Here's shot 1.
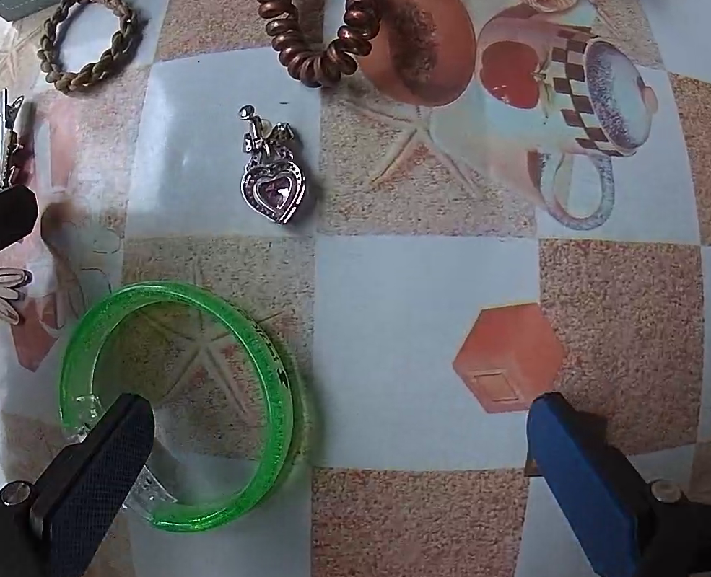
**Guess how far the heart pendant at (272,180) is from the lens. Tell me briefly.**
Somewhere near 12.3 centimetres.

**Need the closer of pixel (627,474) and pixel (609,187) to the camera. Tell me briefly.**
Pixel (627,474).

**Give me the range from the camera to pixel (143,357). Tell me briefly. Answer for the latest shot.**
Around 12.7 centimetres.

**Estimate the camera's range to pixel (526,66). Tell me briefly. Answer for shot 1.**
Looks like 12.5 centimetres.

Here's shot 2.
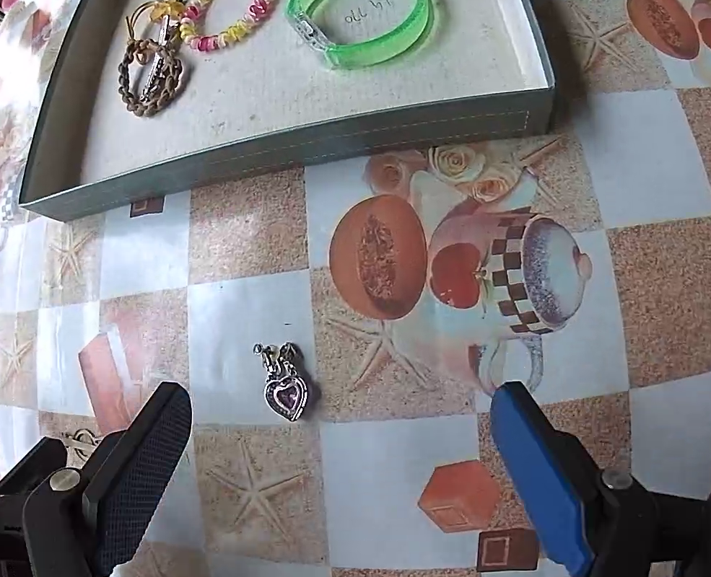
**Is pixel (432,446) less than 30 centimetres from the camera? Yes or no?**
Yes.

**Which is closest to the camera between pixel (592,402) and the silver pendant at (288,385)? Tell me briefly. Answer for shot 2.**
Looks like pixel (592,402).

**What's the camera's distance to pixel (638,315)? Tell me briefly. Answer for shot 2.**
Close to 15.3 centimetres.

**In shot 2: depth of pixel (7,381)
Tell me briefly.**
Roughly 23.3 centimetres from the viewpoint.

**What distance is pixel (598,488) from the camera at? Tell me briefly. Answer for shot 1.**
Roughly 7.2 centimetres.

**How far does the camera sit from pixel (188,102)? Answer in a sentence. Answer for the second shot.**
The depth is 22.4 centimetres.

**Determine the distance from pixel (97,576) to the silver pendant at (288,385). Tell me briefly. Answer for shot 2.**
Best guess: 12.9 centimetres.

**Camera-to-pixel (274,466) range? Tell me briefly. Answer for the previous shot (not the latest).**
11.3 centimetres or so.

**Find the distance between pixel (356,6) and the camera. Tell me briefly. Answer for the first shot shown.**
Close to 10.8 centimetres.

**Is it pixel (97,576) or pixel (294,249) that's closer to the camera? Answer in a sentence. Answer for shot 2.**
Pixel (97,576) is the nearer one.

